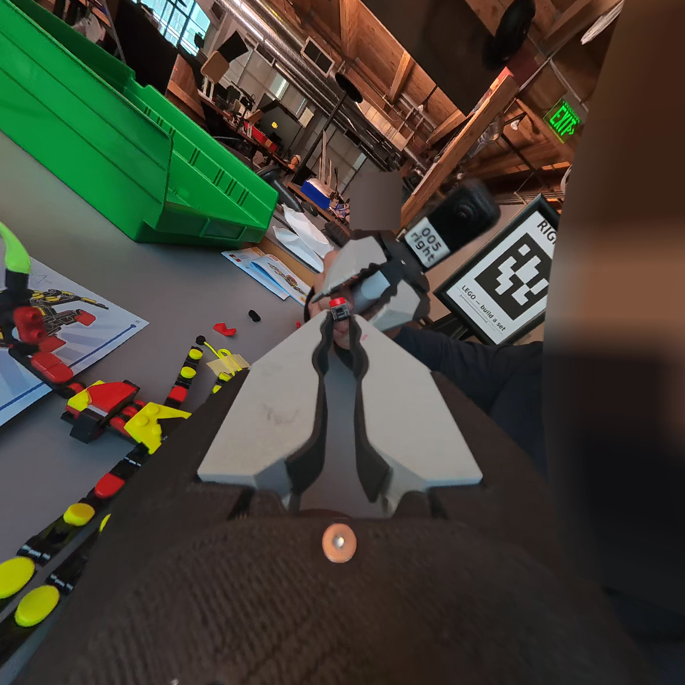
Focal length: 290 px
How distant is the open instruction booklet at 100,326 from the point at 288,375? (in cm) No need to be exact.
Approximately 16 centimetres
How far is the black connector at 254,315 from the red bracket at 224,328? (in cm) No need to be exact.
Approximately 6 centimetres
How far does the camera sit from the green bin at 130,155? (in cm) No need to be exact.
Approximately 24 centimetres
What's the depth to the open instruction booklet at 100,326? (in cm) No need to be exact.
Approximately 18 centimetres
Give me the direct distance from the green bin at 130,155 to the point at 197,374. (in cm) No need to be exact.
Approximately 20 centimetres
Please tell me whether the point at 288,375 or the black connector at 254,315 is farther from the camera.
The black connector at 254,315
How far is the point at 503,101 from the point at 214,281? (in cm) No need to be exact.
Approximately 416 centimetres
